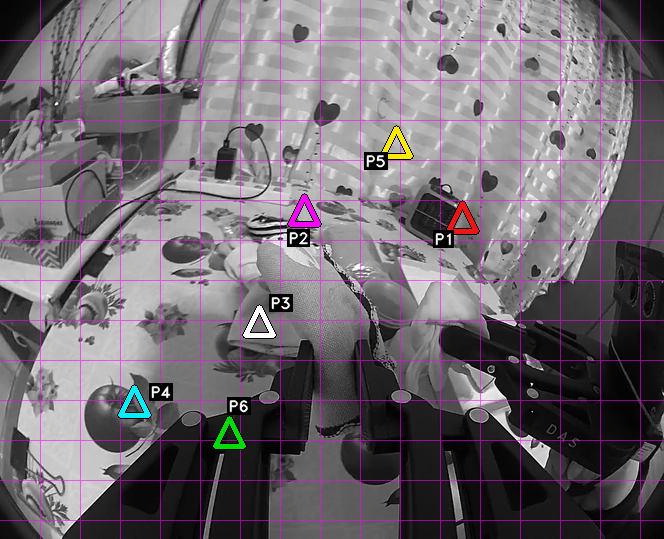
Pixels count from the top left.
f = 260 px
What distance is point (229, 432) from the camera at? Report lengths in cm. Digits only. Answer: 6.0
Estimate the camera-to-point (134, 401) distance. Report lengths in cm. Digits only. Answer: 16.0
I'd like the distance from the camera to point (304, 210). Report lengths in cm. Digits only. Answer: 52.8
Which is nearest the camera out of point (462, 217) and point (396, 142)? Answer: point (396, 142)
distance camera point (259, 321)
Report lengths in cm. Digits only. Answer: 25.9
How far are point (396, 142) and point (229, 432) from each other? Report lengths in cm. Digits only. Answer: 67.5
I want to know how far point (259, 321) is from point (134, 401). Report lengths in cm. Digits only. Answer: 15.7
